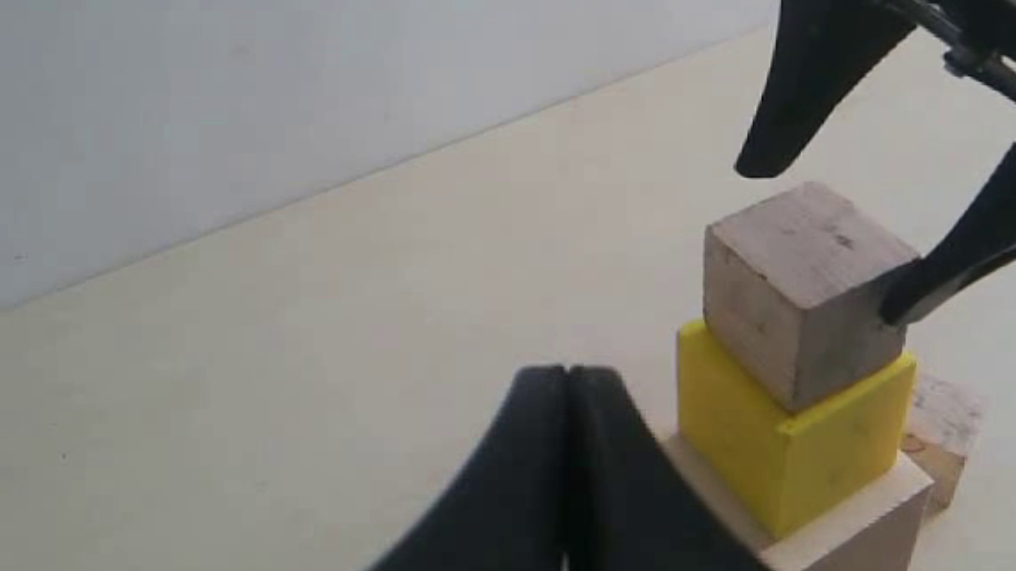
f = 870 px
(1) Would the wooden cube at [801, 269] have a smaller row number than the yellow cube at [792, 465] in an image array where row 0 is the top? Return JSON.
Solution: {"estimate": "yes"}
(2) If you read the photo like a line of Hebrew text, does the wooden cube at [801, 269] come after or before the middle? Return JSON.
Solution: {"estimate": "before"}
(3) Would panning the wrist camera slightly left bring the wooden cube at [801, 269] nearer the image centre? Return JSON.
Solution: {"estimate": "no"}
